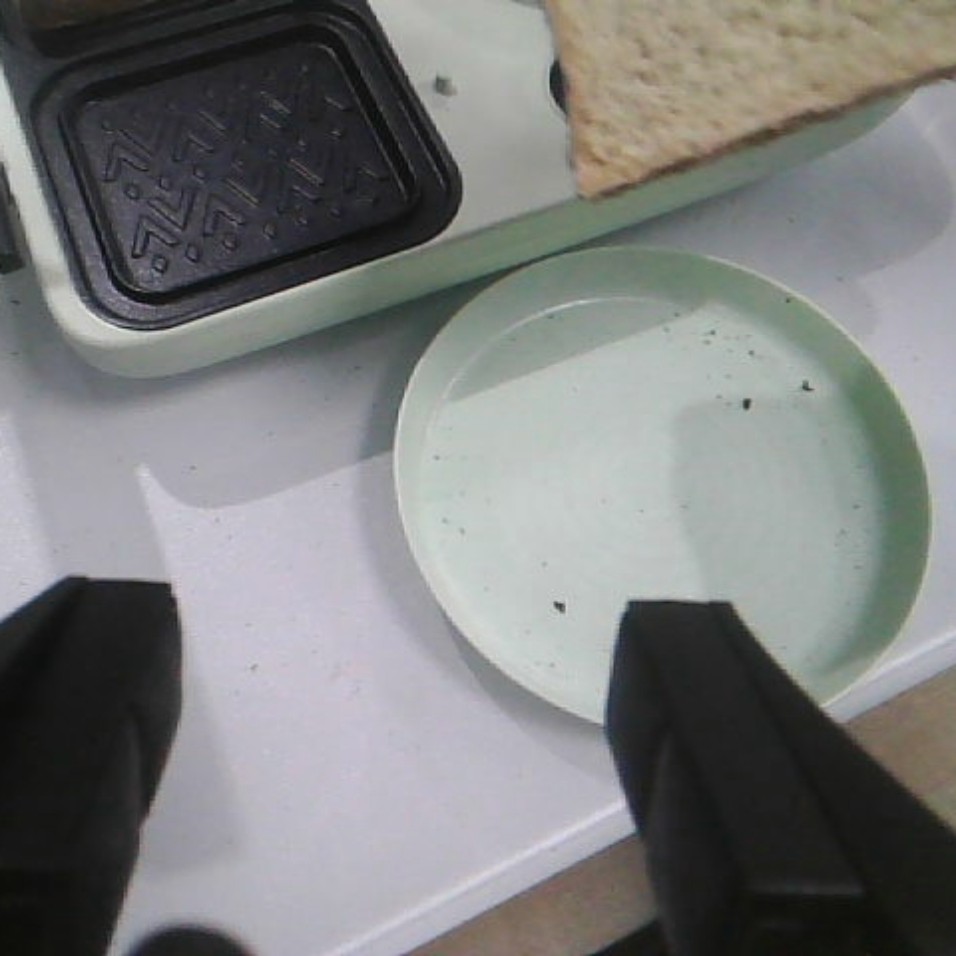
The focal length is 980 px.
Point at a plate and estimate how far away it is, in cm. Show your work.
Position in the image: (636, 423)
Endpoints: (400, 504), (919, 454)
Apparent size = √((919 − 400)² + (504 − 454)²) = 521 px
True size ≈ 18.8 cm
Depth = focal length × true size ÷ apparent size = 980 × 18.8 ÷ 521 = 35.4 cm
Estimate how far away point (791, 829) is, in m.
0.078
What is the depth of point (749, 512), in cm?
36.0
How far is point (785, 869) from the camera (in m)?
0.074
